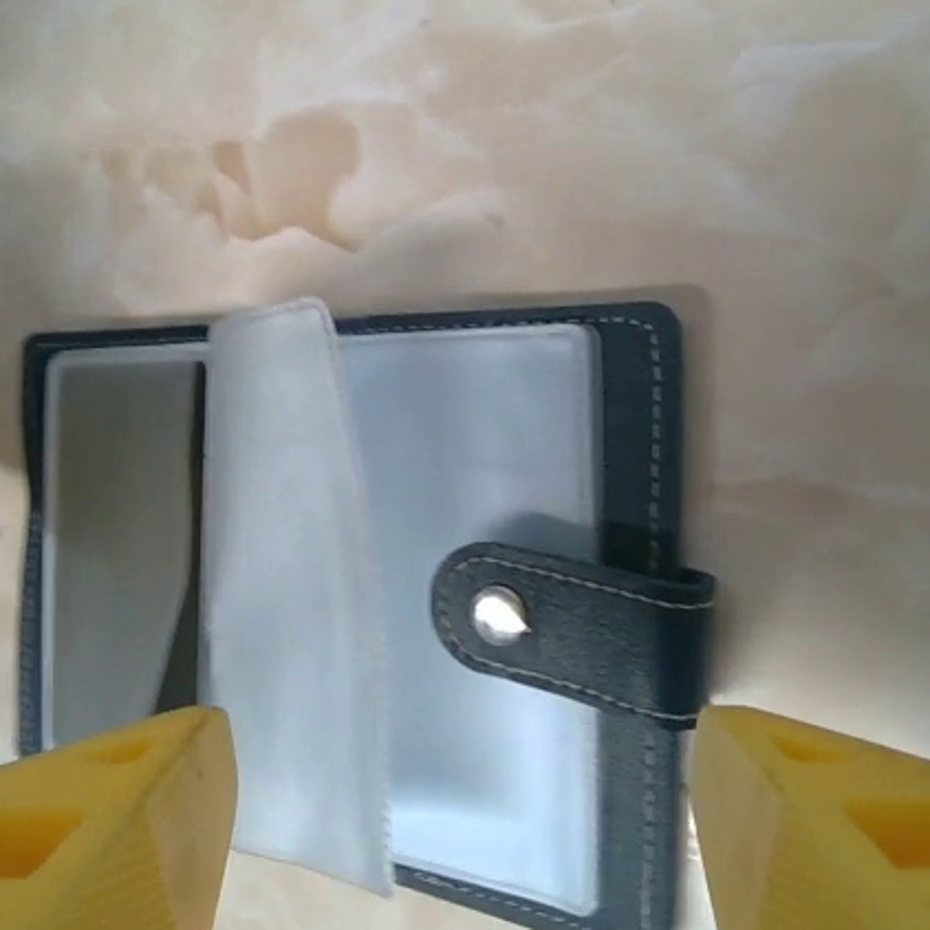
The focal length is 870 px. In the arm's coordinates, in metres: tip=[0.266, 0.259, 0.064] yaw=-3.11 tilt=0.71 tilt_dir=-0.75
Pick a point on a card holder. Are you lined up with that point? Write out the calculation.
Card holder: pixel (485, 593)
Where the gripper would land if it went straight down: (610, 662)
Gap right in the picture ≈ -0.021 m
Gap up in the picture ≈ 0.009 m
Picture right, in the arm's axes = (cos(yaw), sin(yaw)) = (cos(-3.11), sin(-3.11)) = (-1.000, -0.032)
Picture up, in the arm's axes = (-sin(yaw), cos(yaw)) = (0.032, -1.000)
Move = gap right · picture right + gap up · picture up = -0.021 · (-1.000, -0.032) + 0.009 · (0.032, -1.000) = (0.021, -0.008) m
Target = tip + move = (0.266, 0.259) + (0.021, -0.008) = (0.287, 0.251) m
Distance to move = √(0.021² + (-0.008)²) = 0.022 m
Lined up (within 0.02 m)? 0.022 ≥ 0.02, so no
